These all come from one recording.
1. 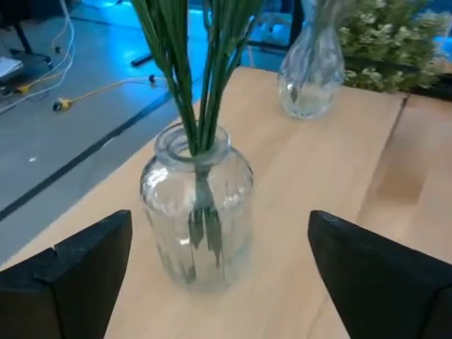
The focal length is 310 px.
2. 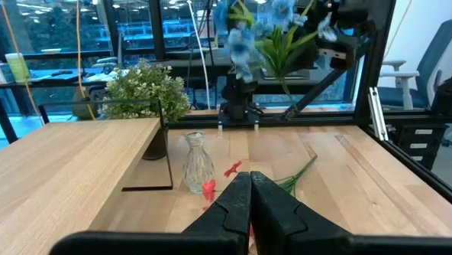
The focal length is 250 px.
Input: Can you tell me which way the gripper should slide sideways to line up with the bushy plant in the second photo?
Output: left
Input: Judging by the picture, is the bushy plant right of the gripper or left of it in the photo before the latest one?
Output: right
